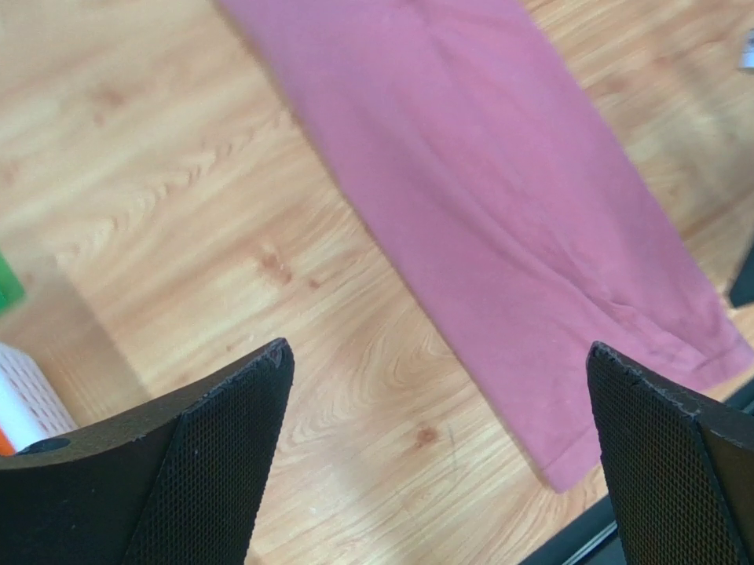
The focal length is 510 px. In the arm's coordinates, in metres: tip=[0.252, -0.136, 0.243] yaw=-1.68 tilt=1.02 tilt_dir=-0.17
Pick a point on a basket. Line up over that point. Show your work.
Basket: pixel (5, 377)
Spot straight below the gripper: (411, 355)
Gap right in the image ≈ -0.215 m
Gap up in the image ≈ -0.013 m
Image right, in the arm's axes = (cos(yaw), sin(yaw)) = (cos(-1.68), sin(-1.68)) = (-0.109, -0.994)
Image up, in the arm's axes = (-sin(yaw), cos(yaw)) = (0.994, -0.109)
Move = gap right * image right + gap up * image up = -0.215 * (-0.109, -0.994) + (-0.013) * (0.994, -0.109) = (0.011, 0.215) m
Target = tip + move = (0.252, -0.136) + (0.011, 0.215) = (0.263, 0.079) m
Length of the move = sqrt(0.011^2 + 0.215^2) = 0.215 m
Lined up to begin with (within 0.02 m)? 0.215 >= 0.02, so no
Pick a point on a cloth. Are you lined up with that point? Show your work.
Cloth: pixel (466, 142)
Spot straight below the gripper: (411, 355)
Gap right in the image ≈ 0.041 m
Gap up in the image ≈ 0.168 m
Image right, in the arm's axes = (cos(yaw), sin(yaw)) = (cos(-1.68), sin(-1.68)) = (-0.109, -0.994)
Image up, in the arm's axes = (-sin(yaw), cos(yaw)) = (0.994, -0.109)
Move = gap right * image right + gap up * image up = 0.041 * (-0.109, -0.994) + 0.168 * (0.994, -0.109) = (0.163, -0.059) m
Target = tip + move = (0.252, -0.136) + (0.163, -0.059) = (0.415, -0.195) m
Length of the move = sqrt(0.163^2 + (-0.059)^2) = 0.173 m
Lined up (within 0.02 m)? 0.173 >= 0.02, so no
